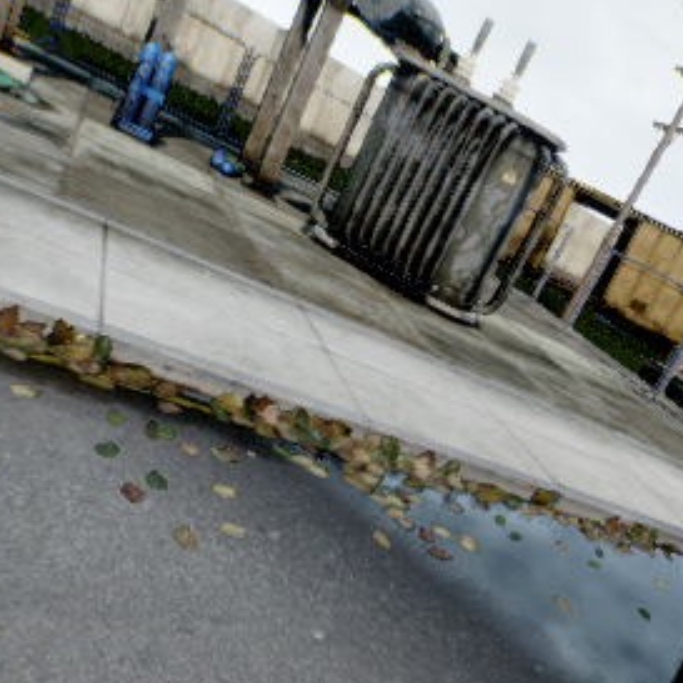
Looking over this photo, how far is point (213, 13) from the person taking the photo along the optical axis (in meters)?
32.1

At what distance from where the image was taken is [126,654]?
282cm

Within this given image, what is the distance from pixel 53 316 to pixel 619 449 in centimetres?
664

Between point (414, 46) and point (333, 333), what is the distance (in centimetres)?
684

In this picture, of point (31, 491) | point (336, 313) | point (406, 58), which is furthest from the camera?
point (406, 58)

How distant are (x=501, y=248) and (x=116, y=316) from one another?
7.24 m

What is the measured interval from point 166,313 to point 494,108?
23.7 feet

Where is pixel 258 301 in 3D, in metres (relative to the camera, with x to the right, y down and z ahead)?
(-0.72, -0.32, 7.69)

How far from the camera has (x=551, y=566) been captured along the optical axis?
5.32m

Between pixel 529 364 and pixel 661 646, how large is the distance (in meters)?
7.37

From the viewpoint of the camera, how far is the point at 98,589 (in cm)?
311

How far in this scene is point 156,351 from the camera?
528 cm

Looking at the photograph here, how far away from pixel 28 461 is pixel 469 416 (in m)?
4.39

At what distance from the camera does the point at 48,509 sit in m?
3.49

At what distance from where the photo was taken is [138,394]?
198 inches

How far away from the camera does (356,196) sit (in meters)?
12.5

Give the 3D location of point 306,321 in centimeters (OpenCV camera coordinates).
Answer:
(-29, -15, 783)

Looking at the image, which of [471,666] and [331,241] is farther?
[331,241]

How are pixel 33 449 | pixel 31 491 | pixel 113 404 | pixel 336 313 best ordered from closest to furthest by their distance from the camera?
pixel 31 491, pixel 33 449, pixel 113 404, pixel 336 313

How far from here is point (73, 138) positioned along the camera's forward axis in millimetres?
11107

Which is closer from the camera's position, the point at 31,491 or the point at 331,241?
the point at 31,491

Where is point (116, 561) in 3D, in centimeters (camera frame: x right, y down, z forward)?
(-91, 91, 332)

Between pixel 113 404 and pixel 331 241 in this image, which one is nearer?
pixel 113 404
